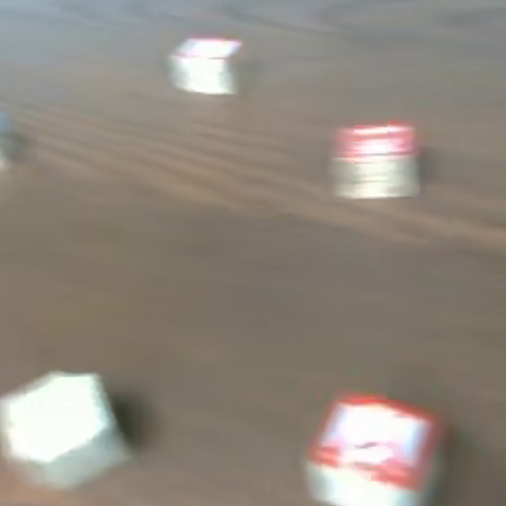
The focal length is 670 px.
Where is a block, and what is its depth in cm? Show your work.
Location: (58, 427)
Endpoints: (35, 383), (84, 482)
Size in pixels = √((84 − 35)² + (482 − 383)²) = 110 px
Actual size ≈ 4.6 cm
Distance from the camera = focal length × actual size / size in pixels = 670 × 4.6 / 110 = 28.0 cm
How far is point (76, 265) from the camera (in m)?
0.379
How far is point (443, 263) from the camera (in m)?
0.333
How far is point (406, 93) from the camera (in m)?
0.452
